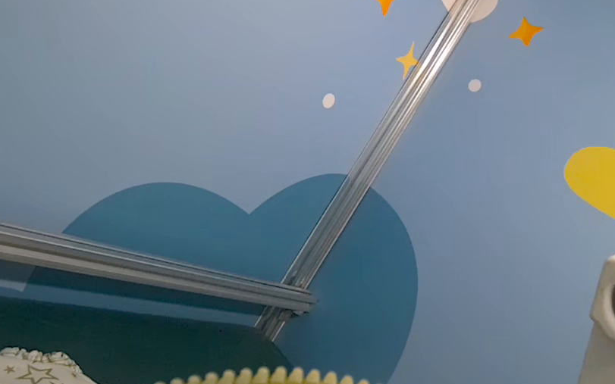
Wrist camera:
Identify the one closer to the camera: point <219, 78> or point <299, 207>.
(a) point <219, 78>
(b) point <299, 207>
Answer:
a
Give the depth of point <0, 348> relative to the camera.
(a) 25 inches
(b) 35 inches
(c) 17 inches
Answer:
a
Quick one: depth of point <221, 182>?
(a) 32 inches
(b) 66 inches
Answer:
a
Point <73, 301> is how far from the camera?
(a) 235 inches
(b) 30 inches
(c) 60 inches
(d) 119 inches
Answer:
b
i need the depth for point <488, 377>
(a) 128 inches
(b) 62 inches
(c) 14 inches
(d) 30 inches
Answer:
d
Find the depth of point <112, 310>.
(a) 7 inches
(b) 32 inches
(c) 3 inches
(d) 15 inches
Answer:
b
